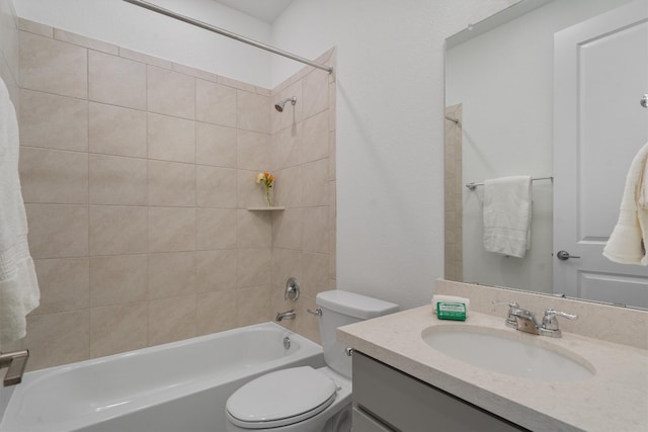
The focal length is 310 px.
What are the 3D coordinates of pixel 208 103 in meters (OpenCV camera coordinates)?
(-0.79, -0.77, 2.15)

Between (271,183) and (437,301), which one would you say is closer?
(437,301)

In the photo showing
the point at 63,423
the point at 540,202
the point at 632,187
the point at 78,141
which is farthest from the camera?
the point at 78,141

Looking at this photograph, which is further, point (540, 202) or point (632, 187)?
point (540, 202)

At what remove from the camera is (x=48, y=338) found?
166cm

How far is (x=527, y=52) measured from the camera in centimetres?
104

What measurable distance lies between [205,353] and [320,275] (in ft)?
3.09

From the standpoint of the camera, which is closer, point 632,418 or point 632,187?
point 632,418

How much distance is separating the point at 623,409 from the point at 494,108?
3.06ft

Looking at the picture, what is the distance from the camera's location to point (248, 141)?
233 cm

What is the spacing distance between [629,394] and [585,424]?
7.1 inches

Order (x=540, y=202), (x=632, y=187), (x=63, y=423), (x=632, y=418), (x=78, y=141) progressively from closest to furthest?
(x=632, y=418), (x=632, y=187), (x=540, y=202), (x=63, y=423), (x=78, y=141)

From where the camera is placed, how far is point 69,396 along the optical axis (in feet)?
5.36

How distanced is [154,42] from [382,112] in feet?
5.02

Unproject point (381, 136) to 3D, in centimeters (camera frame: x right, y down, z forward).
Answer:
(28, -39, 154)

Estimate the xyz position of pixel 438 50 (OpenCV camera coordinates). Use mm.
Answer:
(467, -675, 1278)

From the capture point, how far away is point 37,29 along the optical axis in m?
1.63

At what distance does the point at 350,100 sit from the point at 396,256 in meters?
0.88

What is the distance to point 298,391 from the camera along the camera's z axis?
129cm

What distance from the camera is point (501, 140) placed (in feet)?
3.64

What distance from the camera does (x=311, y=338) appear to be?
2.02m

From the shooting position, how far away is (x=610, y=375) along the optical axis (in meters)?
0.65

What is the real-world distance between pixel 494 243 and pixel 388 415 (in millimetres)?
707
